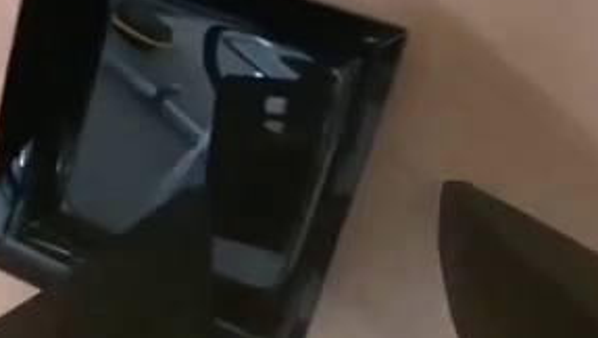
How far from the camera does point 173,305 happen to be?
76 millimetres

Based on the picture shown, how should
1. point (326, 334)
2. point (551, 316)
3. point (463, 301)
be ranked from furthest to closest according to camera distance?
point (326, 334) → point (463, 301) → point (551, 316)

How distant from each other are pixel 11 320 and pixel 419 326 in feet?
0.237

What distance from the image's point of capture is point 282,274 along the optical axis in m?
0.110

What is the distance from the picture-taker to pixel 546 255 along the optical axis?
0.081 meters

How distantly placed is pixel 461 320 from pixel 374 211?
0.023 metres

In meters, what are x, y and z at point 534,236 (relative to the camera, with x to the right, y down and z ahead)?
(0.029, 0.008, 0.087)

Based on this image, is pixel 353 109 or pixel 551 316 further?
pixel 353 109

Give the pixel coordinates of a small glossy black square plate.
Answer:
[180, 186]

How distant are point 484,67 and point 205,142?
0.046 meters

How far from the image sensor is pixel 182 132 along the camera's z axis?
112 mm

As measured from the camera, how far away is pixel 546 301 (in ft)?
0.251

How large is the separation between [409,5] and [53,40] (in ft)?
0.196

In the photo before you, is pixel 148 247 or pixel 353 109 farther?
pixel 353 109

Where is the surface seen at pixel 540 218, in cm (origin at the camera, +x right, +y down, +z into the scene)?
(3.7, 0.7, 10.8)

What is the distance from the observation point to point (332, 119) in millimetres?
104

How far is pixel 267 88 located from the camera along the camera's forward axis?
0.350 feet

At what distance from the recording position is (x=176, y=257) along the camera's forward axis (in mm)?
78
